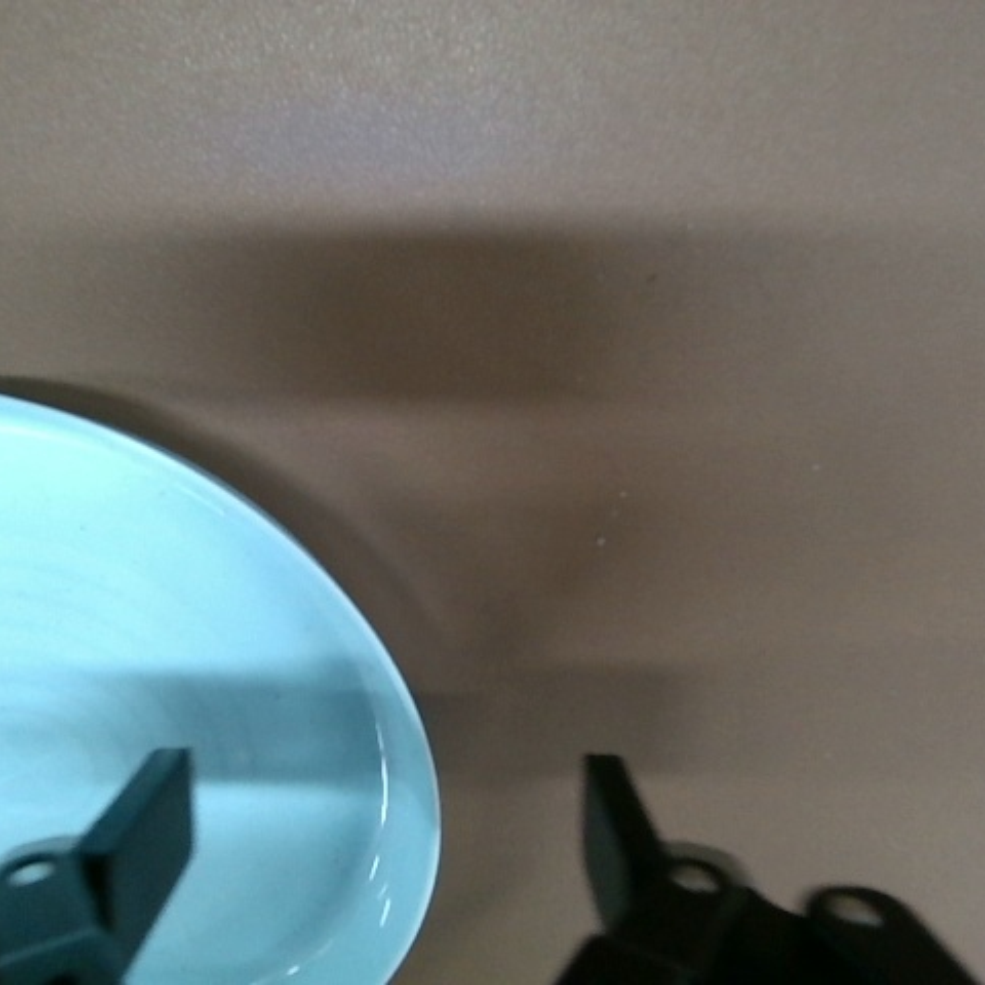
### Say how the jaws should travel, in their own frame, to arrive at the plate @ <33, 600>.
left: 7.3 centimeters, up: 3.9 centimeters and forward: 0.1 centimeters

